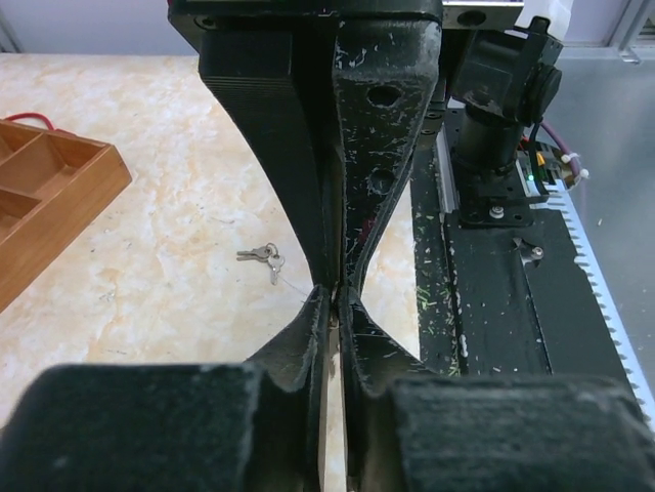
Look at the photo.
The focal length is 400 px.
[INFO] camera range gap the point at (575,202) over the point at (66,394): 371 millimetres.
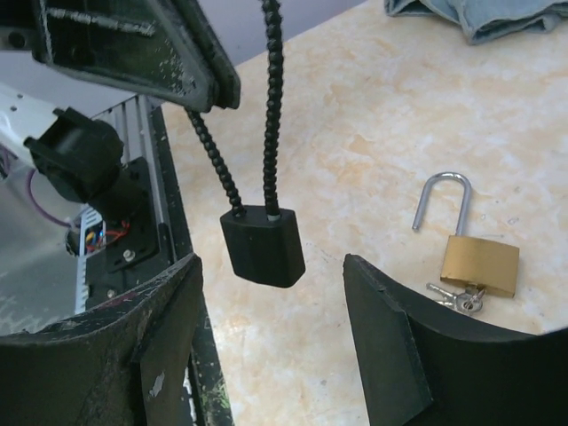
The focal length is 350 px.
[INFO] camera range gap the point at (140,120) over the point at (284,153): 166 millimetres.
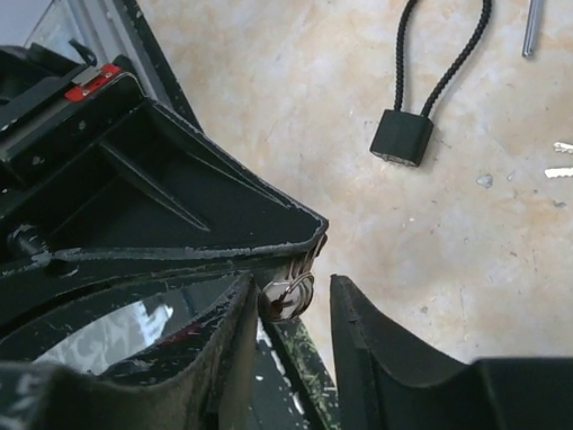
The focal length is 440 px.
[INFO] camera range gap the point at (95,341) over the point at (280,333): 119 millimetres.
